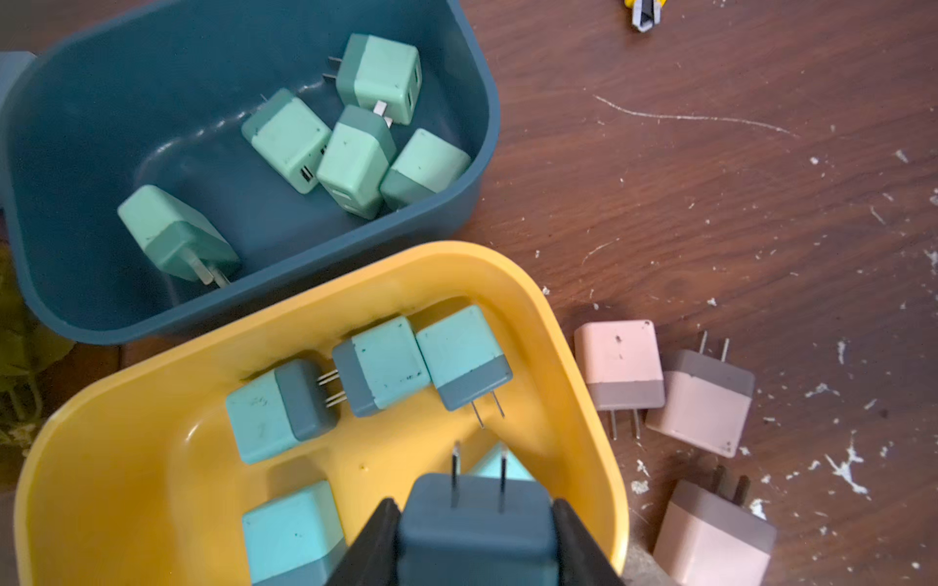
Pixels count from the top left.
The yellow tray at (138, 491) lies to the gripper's left.
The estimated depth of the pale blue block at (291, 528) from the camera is seventeen centimetres.
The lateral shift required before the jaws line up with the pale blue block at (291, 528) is nine centimetres left.
